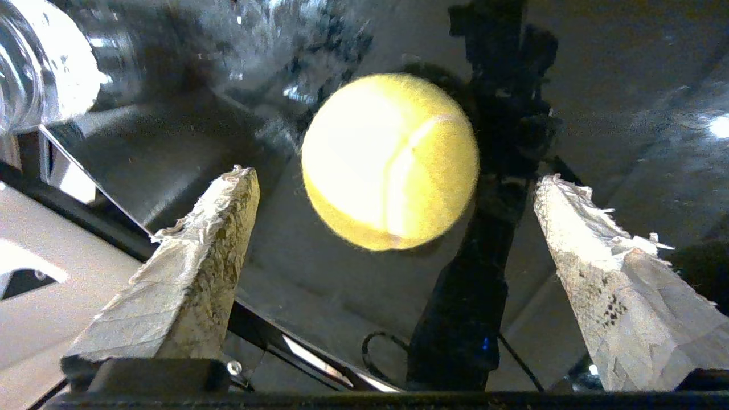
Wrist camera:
Q: Does the camera see the point at x=687, y=143 from a shorter distance than the point at x=110, y=23? Answer yes or no.
A: yes
Q: Camera distance of the point at x=704, y=229?
A: 15.3 centimeters or so.
Q: How far off is the point at x=417, y=29 from whoever took this picture?
A: Roughly 15.5 centimeters.
